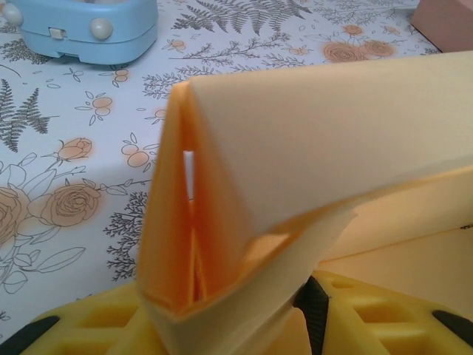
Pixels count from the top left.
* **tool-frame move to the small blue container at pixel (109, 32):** left 3.5 inches / up 3.0 inches / forward 5.7 inches
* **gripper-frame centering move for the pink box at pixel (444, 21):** right 7.8 inches / up 3.4 inches
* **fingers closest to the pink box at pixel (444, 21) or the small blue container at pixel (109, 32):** small blue container
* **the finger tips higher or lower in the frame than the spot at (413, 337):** higher
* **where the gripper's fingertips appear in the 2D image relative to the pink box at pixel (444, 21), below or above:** below
